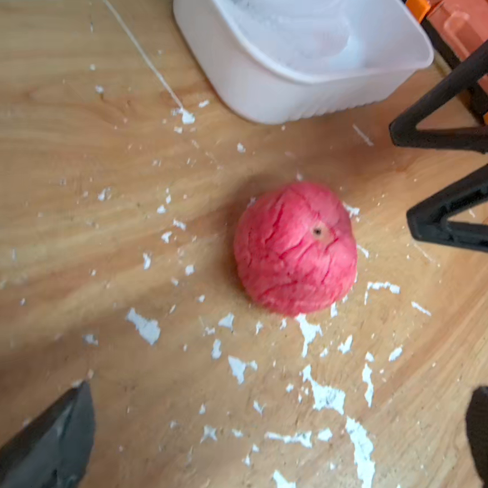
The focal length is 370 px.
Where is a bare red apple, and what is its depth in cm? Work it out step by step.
Location: (295, 247)
Edge pixels: (235, 263), (353, 235)
Size in the image = √((353 - 235)² + (263 - 235)²) = 121 px
Actual size ≈ 6.6 cm
Depth = focal length × actual size / size in the image = 370 × 6.6 / 121 = 20.2 cm
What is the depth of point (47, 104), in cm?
22.4
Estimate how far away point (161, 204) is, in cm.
22.8
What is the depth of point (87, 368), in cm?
17.0
